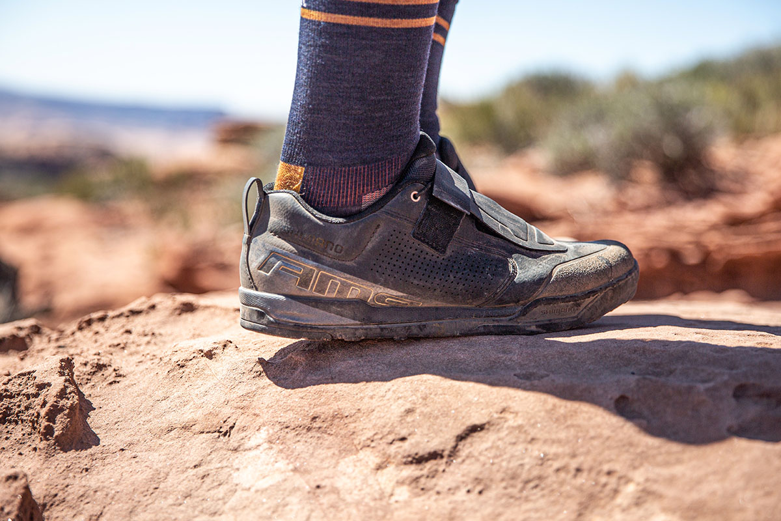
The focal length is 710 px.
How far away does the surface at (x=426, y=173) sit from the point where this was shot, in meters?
It's roughly 0.510m from the lens.
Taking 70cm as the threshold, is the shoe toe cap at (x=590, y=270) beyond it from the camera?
No.
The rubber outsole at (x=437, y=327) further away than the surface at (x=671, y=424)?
Yes.
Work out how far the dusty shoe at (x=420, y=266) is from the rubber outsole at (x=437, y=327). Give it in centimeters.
Roughly 4.8cm.
